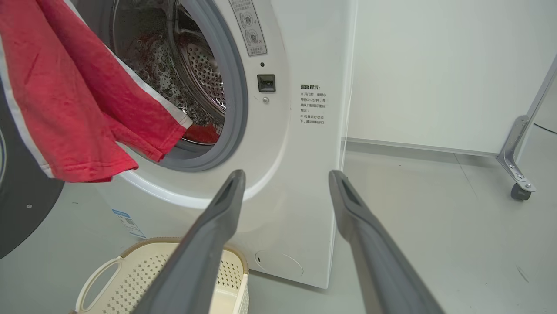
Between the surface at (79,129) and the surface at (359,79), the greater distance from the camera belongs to the surface at (359,79).
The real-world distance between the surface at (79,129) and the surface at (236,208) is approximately 9.1 inches.
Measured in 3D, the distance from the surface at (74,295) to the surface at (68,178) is 21.2 inches.
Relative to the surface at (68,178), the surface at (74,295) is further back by 12.1 inches.
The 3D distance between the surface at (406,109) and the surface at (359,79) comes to 8.1 inches.
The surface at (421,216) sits 25.4 inches from the camera.
